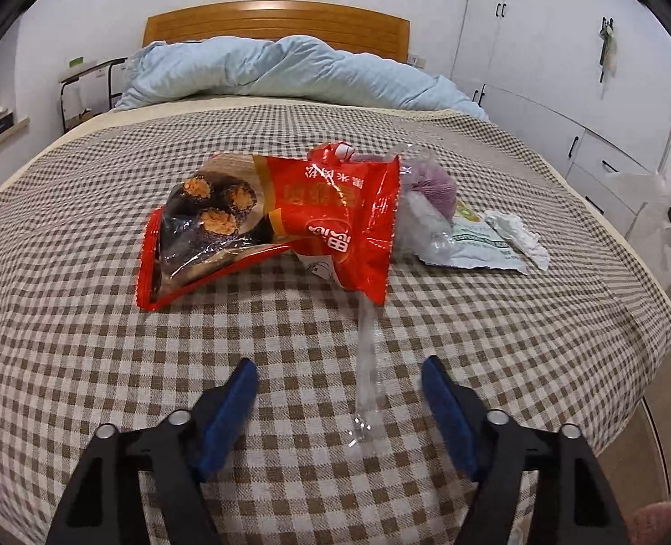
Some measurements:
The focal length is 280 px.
**hey which is further back, the point at 238,63 or the point at 248,263
A: the point at 238,63 B: the point at 248,263**
A

**The point at 439,282 — depth?
A: 9 centimetres B: 18 centimetres**
B

**What's the range from the camera to the point at 514,355?
A: 6 centimetres B: 14 centimetres C: 21 centimetres D: 9 centimetres**
B

**Give me the range from the camera to the point at 382,490.
A: 8 centimetres B: 4 centimetres C: 6 centimetres**
A

**Could you work out the distance between the point at 486,412 and the point at 238,63?
A: 196 centimetres B: 108 centimetres**
B

**I want the one farther from the camera, the point at 486,412 or the point at 545,361.
A: the point at 545,361 B: the point at 486,412**
A

**Quick check: how far is the point at 514,355 from the point at 545,361?
A: 6 centimetres B: 3 centimetres C: 11 centimetres**
B

